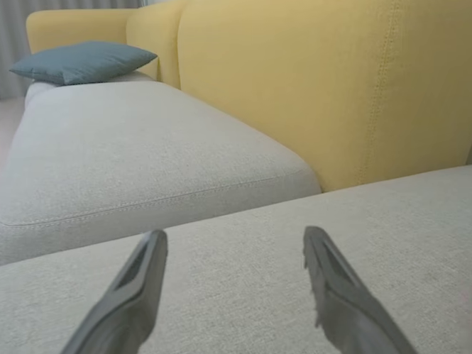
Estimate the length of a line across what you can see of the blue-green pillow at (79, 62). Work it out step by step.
Actual span ≈ 66.7 cm
Edges: (10, 70), (156, 55)
Span in pixels = √((156 - 10)² + (70 - 55)²) = 147 px
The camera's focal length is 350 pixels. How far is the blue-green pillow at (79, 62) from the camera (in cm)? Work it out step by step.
Depth = focal length · actual span / span in pixels = 350 · 66.7 / 147 = 158.8 cm
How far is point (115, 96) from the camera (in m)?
1.09
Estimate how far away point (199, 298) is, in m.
0.26
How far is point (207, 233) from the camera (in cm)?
36.1
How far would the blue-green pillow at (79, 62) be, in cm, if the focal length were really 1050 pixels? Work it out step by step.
Depth = focal length · actual span / span in pixels = 1050 · 66.7 / 147 = 476.4 cm
